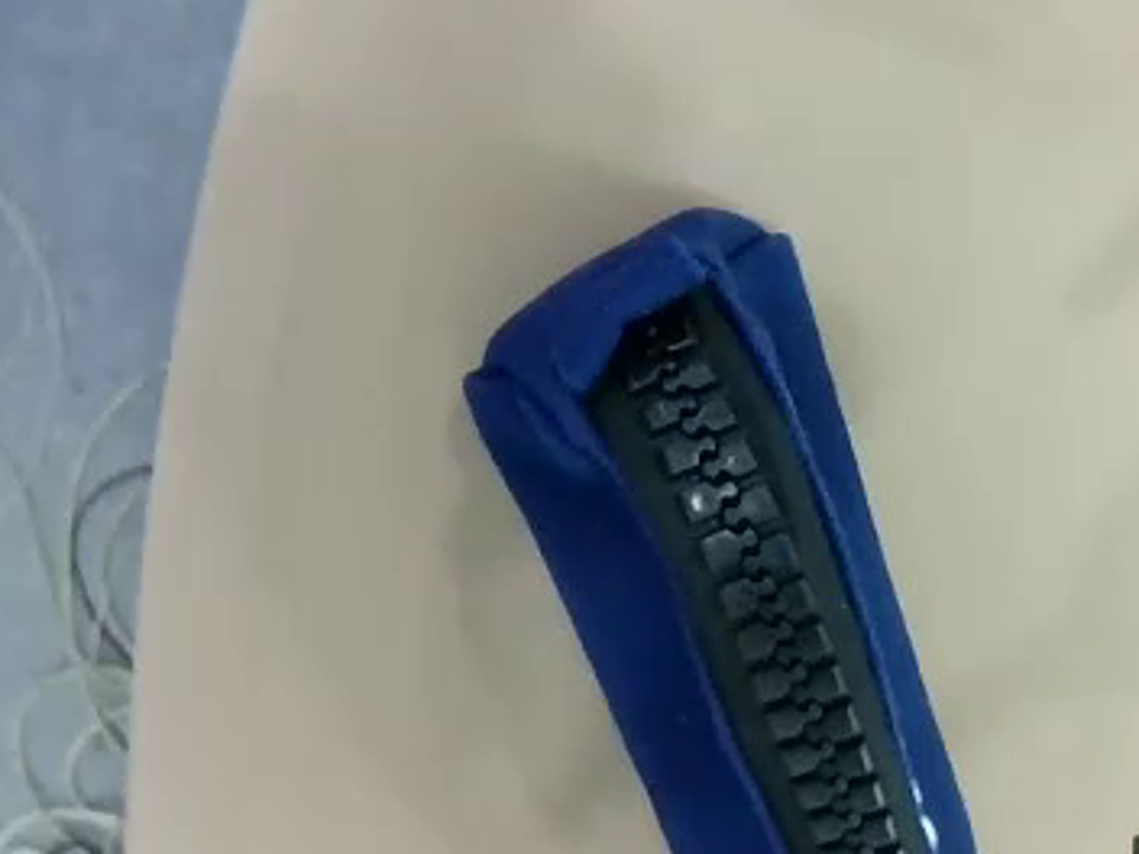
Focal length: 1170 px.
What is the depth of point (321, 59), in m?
0.218
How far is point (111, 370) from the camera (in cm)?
105.1
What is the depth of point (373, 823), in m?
0.295
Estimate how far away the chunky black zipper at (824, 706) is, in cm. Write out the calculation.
Real size ~ 2.4 cm
Endpoints: (738, 745), (874, 684)
Size in pixels = sqrt((874 - 738)**2 + (745 - 684)**2) = 149 px
Distance = focal length * real size / size in pixels = 1170 * 2.4 / 149 = 18.8 cm
